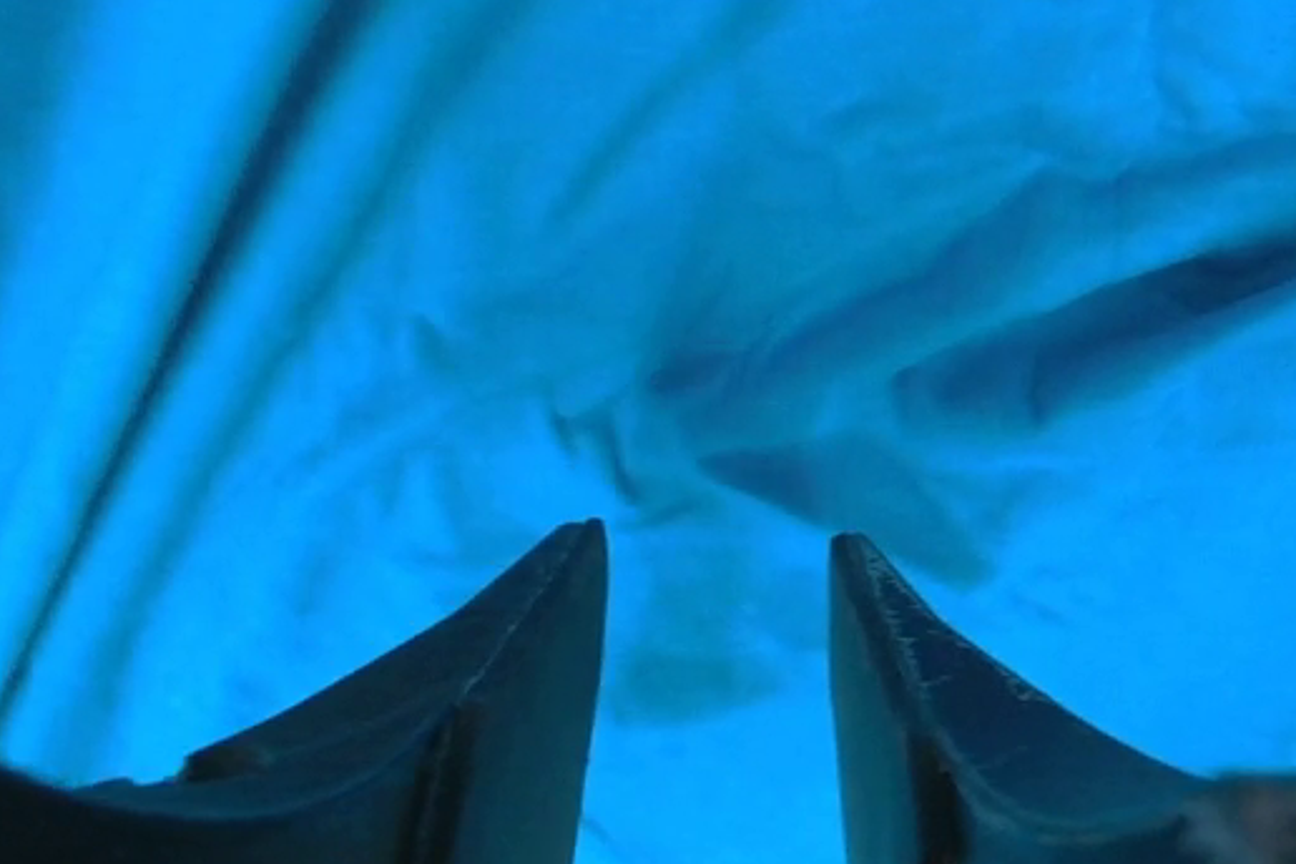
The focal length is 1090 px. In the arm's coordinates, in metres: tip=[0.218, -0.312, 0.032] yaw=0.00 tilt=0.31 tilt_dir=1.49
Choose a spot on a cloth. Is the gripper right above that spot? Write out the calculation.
Cloth: at (1091, 177)
Where the gripper would land: (717, 463)
Gap right in the image ~ 0.050 m
Gap up in the image ~ 0.046 m
Image right, in the arm's axes = (cos(yaw), sin(yaw)) = (cos(0.00), sin(0.00)) = (1.000, 0.000)
Image up, in the arm's axes = (-sin(yaw), cos(yaw)) = (0.000, 1.000)
Move = gap right * image right + gap up * image up = 0.050 * (1.000, 0.000) + 0.046 * (0.000, 1.000) = (0.050, 0.046) m
New position = tip + move = (0.218, -0.312) + (0.050, 0.046) = (0.268, -0.266) m
Distance to move = sqrt(0.050**2 + 0.046**2) = 0.068 m
Lined up (within 0.02 m)? 0.068 >= 0.02, so no
